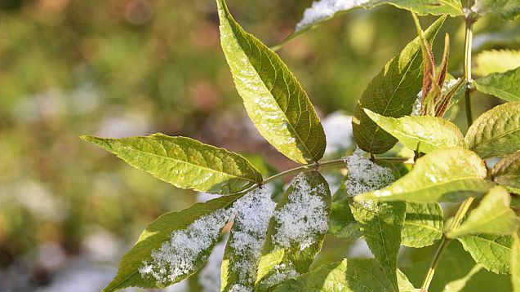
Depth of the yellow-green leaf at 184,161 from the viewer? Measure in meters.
0.293 m
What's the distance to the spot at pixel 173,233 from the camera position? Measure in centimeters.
29.2 cm
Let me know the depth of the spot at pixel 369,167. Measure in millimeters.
301 mm
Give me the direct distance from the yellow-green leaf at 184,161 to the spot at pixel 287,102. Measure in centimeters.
4.2 cm
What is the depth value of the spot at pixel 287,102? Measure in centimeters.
30.0 cm
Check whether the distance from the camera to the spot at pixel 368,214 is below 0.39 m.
yep
